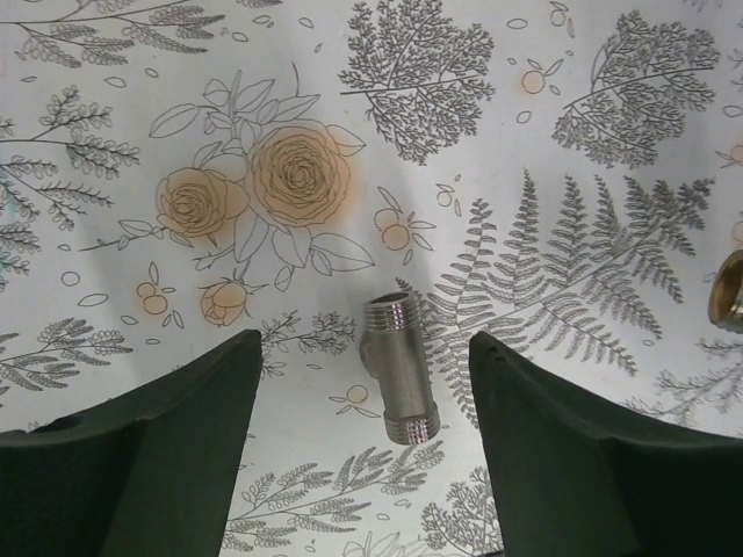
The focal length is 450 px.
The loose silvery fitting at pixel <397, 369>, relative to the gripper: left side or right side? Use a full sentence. The lateral correction needed for the loose silvery fitting at pixel <397, 369> is to the right.
